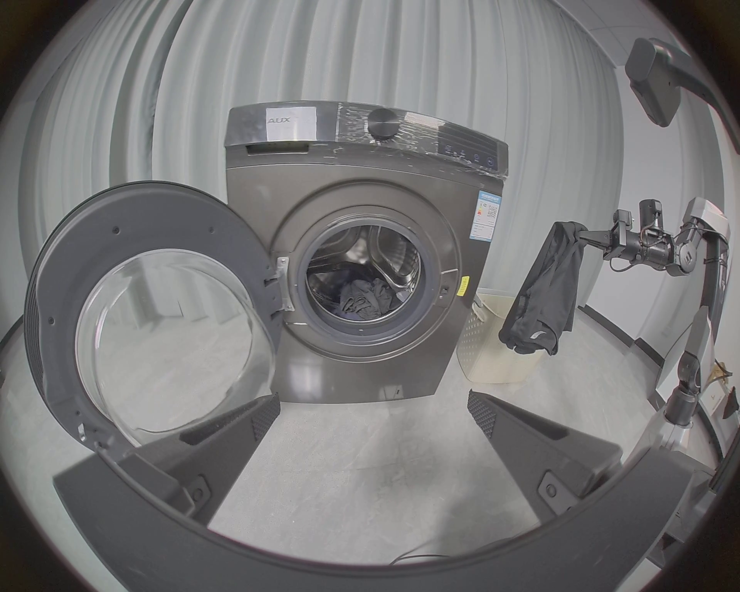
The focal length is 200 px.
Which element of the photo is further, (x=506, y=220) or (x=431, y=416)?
(x=506, y=220)

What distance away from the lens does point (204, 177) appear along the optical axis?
638 millimetres

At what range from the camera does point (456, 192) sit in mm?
367

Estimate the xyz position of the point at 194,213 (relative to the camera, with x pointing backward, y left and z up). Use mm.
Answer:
(-197, 228, 108)

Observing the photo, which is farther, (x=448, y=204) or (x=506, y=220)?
(x=506, y=220)

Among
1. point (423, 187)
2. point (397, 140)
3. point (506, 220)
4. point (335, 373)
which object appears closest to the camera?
point (397, 140)

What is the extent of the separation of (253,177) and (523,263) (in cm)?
149.2

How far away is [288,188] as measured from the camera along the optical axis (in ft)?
1.080

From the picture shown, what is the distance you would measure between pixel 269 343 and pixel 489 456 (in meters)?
0.754

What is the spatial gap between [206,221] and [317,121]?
0.249 meters

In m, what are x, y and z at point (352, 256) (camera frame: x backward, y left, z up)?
(-0.707, 0.058, 0.143)

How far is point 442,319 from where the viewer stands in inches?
20.77

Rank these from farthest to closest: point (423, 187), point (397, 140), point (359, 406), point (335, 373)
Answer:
point (359, 406) → point (335, 373) → point (423, 187) → point (397, 140)

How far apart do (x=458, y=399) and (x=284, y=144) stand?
0.955 m

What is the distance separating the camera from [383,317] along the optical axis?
584mm

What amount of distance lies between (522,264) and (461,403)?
1.006m

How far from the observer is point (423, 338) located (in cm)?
55.0

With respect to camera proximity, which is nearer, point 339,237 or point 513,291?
point 339,237

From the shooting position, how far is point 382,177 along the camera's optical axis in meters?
0.341

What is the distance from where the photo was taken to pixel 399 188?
0.357 metres

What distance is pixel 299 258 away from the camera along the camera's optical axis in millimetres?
403

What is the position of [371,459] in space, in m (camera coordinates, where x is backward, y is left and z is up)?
(-0.502, -0.008, -0.495)

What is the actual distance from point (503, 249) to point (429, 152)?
1009 mm
